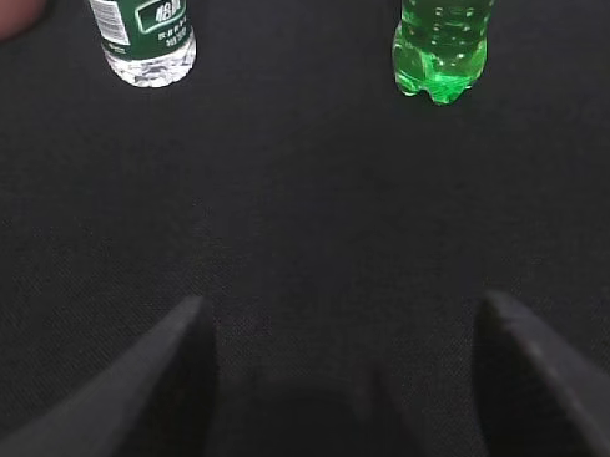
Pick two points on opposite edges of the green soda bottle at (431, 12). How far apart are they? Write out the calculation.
Physical size: about 5.0 cm
Edges: (401, 6), (487, 23)
Size in the image = sqrt((487 - 401)^2 + (23 - 6)^2) = 88 px
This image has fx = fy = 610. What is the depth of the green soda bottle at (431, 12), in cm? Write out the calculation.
Depth = focal length * physical size / size in the image = 610 * 5.0 / 88 = 34.7 cm
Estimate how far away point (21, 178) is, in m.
0.34
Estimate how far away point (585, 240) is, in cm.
32.3
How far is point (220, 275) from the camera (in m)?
0.30
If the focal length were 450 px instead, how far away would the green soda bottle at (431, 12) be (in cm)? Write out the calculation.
Depth = focal length * physical size / size in the image = 450 * 5.0 / 88 = 25.6 cm
